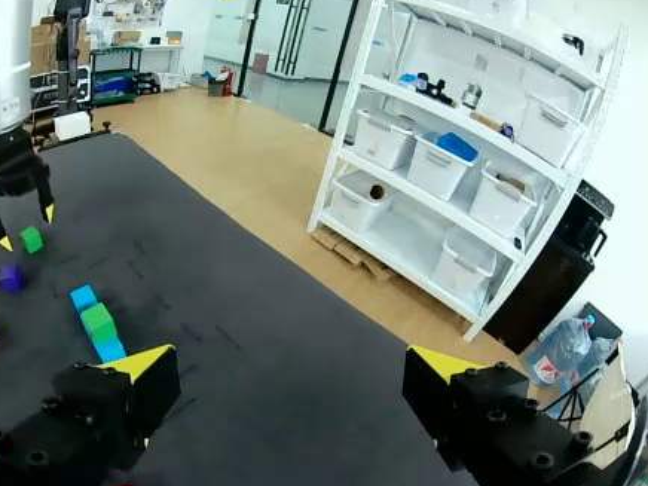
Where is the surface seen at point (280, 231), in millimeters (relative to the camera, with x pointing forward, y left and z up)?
(1814, 254, 69)

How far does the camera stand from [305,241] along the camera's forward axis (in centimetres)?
179.6

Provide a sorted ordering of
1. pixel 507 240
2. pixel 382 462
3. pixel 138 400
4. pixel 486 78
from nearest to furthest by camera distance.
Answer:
1. pixel 138 400
2. pixel 382 462
3. pixel 507 240
4. pixel 486 78

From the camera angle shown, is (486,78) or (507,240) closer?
(507,240)

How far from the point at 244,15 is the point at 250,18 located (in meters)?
0.137

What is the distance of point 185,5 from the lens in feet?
10.251

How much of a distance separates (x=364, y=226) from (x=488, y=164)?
75.5cm

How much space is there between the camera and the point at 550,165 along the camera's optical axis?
1.001m

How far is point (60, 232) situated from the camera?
40.5cm

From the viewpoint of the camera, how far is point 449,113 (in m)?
1.212

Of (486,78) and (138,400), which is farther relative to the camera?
(486,78)

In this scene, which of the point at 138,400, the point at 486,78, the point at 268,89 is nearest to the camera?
the point at 138,400

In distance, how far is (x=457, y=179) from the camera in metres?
1.288

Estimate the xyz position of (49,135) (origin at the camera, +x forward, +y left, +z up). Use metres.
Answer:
(1.820, 2.346, 0.935)

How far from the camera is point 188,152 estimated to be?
91.11 inches

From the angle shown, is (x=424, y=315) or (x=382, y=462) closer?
(x=382, y=462)

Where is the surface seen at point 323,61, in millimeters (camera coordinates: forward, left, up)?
(3125, -19, 2040)

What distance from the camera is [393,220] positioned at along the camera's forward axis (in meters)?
1.877

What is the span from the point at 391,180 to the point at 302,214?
28.84 inches

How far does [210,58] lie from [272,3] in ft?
4.614

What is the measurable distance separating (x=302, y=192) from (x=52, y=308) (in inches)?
78.65

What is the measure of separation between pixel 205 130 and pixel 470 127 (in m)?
2.471

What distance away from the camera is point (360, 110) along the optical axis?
144.3 centimetres
